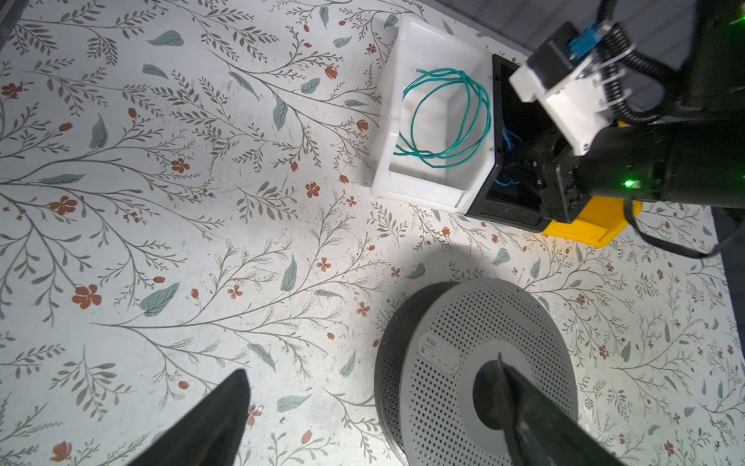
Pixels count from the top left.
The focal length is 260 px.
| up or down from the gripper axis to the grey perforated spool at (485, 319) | down |
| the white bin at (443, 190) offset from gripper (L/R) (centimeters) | right 8 |
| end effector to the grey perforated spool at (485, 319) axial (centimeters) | 13 |
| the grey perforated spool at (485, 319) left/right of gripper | right |
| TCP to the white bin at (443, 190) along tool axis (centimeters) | 22 |
